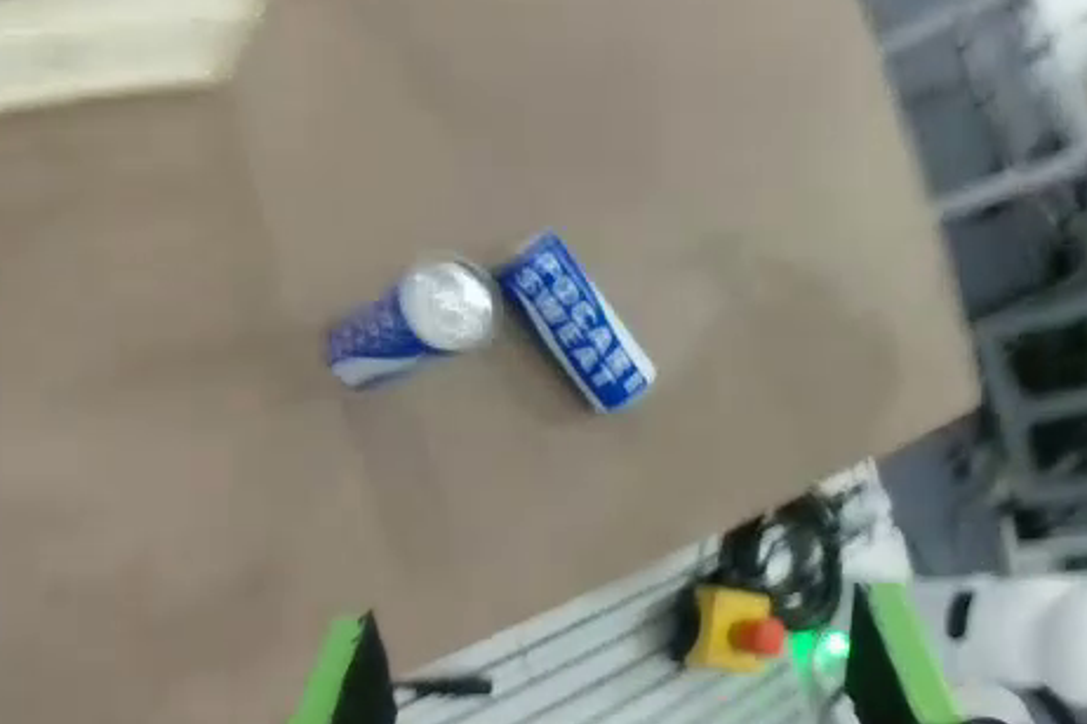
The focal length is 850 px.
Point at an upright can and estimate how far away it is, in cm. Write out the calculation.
Position in the image: (415, 316)
Endpoints: (396, 284), (423, 359)
Apparent span = √((423 − 396)² + (359 − 284)²) = 80 px
Physical span ≈ 4.1 cm
Distance from the camera = focal length × physical span ÷ apparent span = 850 × 4.1 ÷ 80 = 43.6 cm
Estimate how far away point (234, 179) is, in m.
0.505
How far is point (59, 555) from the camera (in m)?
0.415
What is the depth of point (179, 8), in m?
0.398
